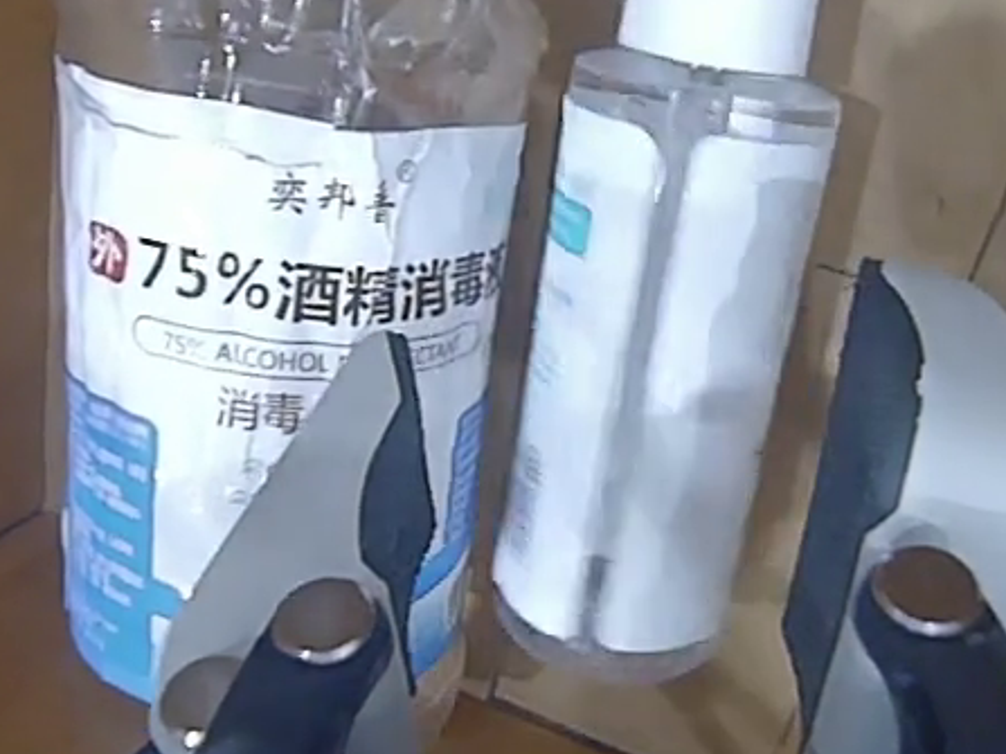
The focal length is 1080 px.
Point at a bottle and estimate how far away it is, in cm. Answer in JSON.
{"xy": [298, 57], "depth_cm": 12.9}
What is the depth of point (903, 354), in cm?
9.2
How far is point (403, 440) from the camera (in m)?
0.11
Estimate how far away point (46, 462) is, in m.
0.24
